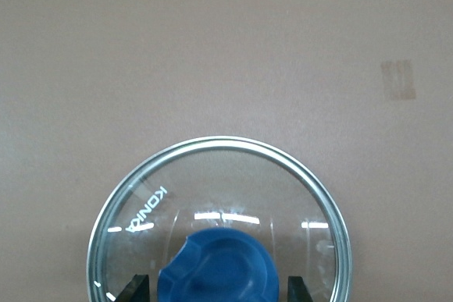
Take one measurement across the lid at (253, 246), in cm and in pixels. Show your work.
True size ≈ 17.2 cm
Edges: (89, 246), (349, 246)
Size in the image = 349 - 89 = 260 px
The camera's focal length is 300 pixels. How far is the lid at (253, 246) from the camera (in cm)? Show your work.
Depth = focal length * true size / size in the image = 300 * 17.2 / 260 = 19.8 cm
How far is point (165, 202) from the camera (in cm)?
20.3
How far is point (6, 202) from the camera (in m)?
0.204
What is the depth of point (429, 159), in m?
0.210
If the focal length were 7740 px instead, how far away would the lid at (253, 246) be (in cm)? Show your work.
Depth = focal length * true size / size in the image = 7740 * 17.2 / 260 = 512.0 cm
